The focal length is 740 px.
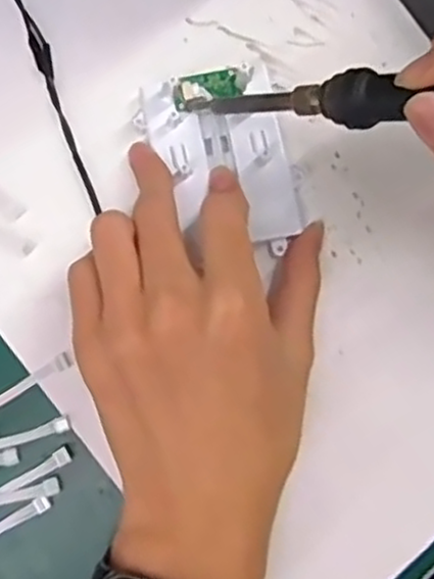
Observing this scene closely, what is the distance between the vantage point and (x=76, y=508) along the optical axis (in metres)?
0.326

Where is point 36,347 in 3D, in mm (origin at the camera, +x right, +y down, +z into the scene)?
(-80, 25, 327)

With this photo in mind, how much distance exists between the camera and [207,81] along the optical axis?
330mm

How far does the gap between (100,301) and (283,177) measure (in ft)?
0.339

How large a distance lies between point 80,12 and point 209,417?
0.656 ft

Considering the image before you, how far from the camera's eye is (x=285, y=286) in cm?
31.7

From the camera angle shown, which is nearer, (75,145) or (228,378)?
(228,378)

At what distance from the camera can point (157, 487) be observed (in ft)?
0.919

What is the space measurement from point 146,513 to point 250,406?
55 mm

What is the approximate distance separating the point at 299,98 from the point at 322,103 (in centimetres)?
1.3

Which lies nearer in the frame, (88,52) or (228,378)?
(228,378)

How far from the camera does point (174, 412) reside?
0.274 metres

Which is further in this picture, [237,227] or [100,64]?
[100,64]

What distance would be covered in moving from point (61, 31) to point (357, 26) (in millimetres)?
142

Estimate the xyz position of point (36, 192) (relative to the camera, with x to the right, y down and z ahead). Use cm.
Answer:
(-8.3, -4.4, 33.1)

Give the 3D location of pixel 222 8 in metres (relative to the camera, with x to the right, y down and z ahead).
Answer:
(0.003, -0.137, 0.350)

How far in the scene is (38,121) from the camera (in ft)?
1.092

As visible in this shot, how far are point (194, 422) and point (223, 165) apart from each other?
0.379ft

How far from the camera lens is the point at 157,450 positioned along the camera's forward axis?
0.278m

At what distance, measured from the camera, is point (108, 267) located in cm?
28.0

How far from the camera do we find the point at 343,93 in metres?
0.275
